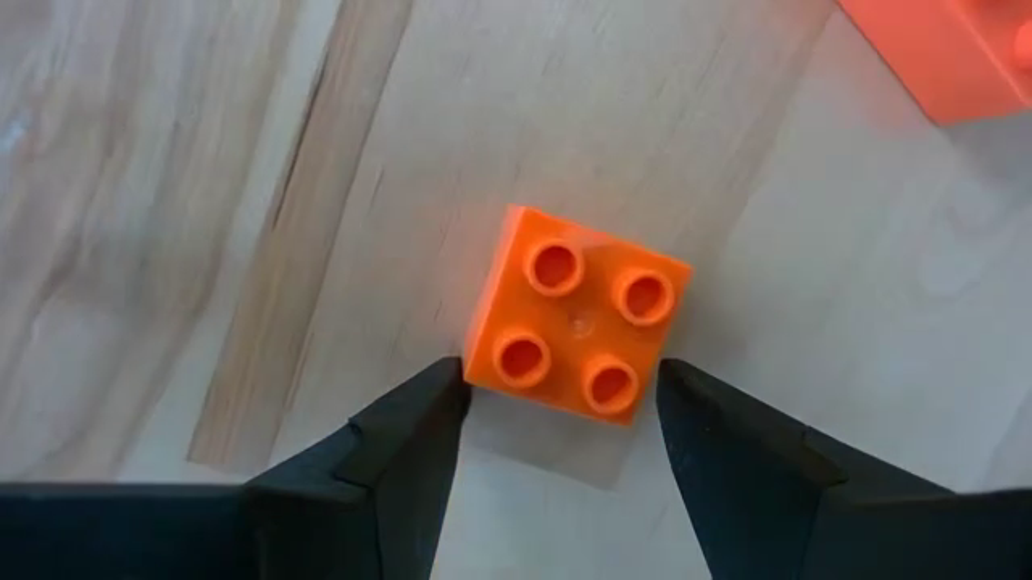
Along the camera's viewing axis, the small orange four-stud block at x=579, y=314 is 9 cm out.
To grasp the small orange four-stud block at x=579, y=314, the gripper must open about 3 cm.
